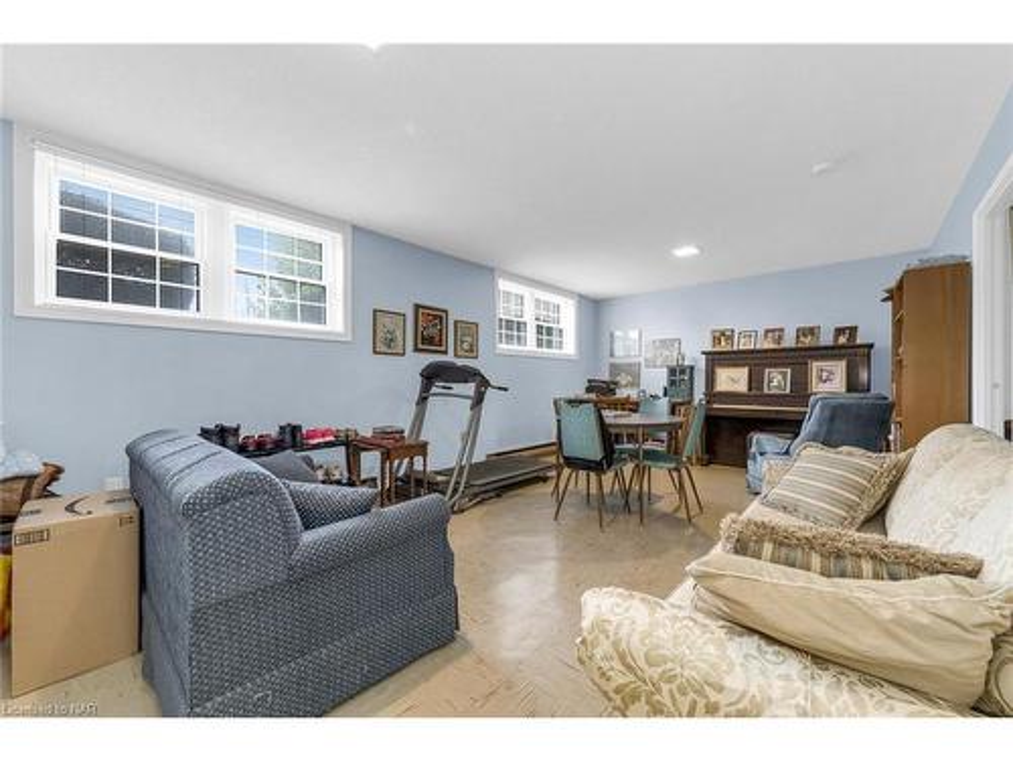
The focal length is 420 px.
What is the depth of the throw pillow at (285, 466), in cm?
213.5
